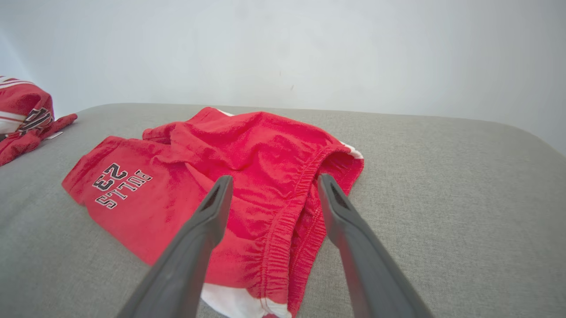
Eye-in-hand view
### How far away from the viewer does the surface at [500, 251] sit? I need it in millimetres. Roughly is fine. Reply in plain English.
It's about 175 mm away.

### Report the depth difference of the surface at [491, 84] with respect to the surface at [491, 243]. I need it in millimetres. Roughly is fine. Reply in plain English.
277 mm farther.

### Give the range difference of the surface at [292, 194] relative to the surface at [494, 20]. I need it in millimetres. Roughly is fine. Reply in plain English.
That's about -184 mm.

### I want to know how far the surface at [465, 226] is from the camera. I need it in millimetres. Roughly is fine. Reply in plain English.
Somewhere near 197 mm.

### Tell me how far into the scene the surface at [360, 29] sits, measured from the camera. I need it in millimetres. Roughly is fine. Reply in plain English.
Estimated at 475 mm.

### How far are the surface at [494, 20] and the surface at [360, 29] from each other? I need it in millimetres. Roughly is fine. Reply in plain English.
Just about 258 mm.

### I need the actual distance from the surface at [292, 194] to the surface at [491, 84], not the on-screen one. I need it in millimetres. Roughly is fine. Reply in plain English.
Roughly 559 mm in a straight line.

